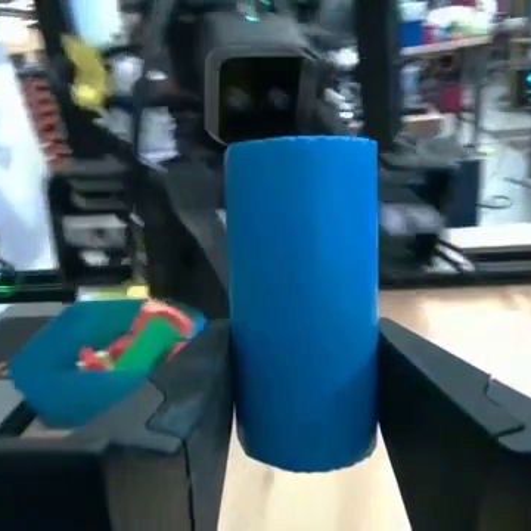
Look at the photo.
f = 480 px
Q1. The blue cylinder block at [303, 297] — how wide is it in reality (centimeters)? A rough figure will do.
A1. Something like 3 cm.

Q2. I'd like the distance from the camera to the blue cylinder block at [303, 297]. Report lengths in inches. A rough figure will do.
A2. Roughly 3 in from the viewpoint.

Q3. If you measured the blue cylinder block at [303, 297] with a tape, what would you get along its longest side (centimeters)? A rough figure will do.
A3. 6 cm end to end.

